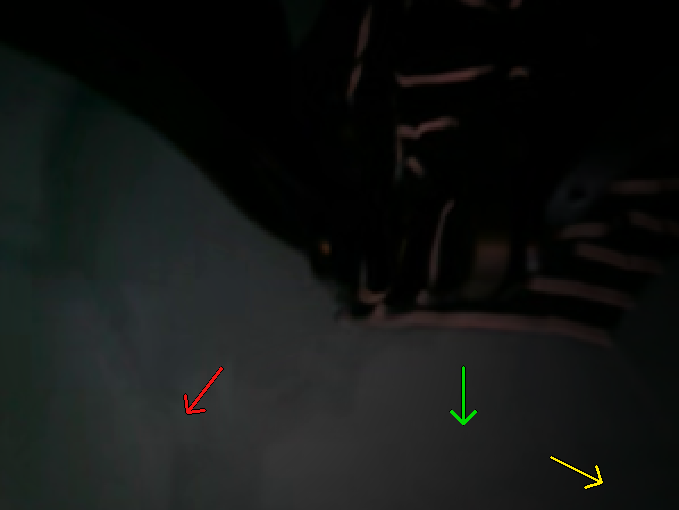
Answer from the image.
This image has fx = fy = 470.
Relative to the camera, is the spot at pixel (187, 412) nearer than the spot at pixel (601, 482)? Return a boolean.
true

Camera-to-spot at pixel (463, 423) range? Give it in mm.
273 millimetres

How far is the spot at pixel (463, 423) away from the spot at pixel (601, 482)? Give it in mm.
147 millimetres

